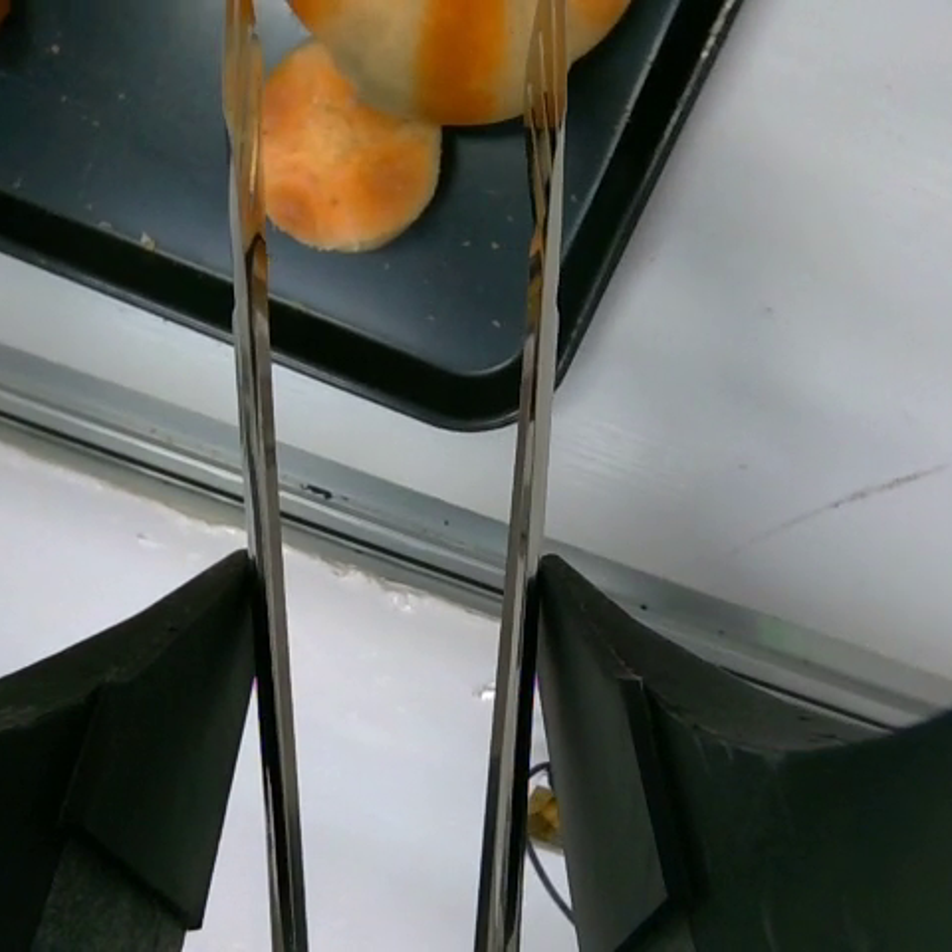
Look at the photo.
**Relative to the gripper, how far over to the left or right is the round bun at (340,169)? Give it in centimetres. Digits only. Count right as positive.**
-2.3

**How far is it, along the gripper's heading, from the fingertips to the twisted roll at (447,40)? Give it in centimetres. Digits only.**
13.3

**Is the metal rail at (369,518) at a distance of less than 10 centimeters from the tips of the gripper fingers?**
No

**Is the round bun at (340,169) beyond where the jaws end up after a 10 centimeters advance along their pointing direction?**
Yes

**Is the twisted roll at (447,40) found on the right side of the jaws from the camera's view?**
Yes

